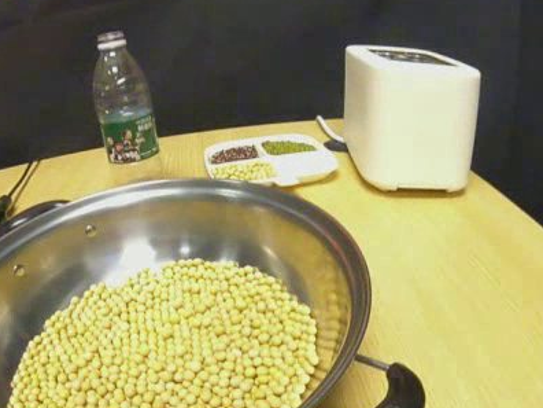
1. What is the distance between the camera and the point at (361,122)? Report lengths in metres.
0.479 metres or so.
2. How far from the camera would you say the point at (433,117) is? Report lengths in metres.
About 0.410 metres.
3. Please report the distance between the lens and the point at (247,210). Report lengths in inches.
Roughly 12.1 inches from the viewpoint.
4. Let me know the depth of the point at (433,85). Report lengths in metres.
Depth: 0.396 metres.
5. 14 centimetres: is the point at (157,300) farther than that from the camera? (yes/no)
Yes.
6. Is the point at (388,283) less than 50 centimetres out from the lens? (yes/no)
Yes.
